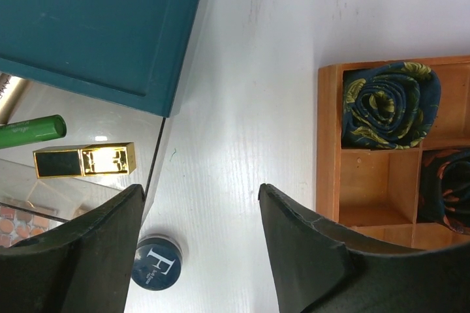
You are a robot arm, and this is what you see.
Question: Relative to the black-and-gold compact, is the camera's pointing error a rightward one?
Answer: yes

Question: As seen from the camera, a string stretched from the black-and-gold compact to the gripper would run in which direction, right or left?
Answer: right

Question: Which of the gold tube at (12, 86) or the black-and-gold compact has the larger y coordinate if y increases upward in the image?
Answer: the gold tube

Question: If you cut the photo in half but wanted to keep the gold tube at (12, 86), which half would you keep, right or left?
Answer: left

Question: To drag a selection box from the center of the gold tube at (12, 86) to the center of the black-and-gold compact in top-origin pixel coordinates, would the y displacement be positive or negative?
Answer: positive

Question: Relative to the gripper in the camera image, which side does the green tube at (44, 128) occupy, left or right?
Answer: left

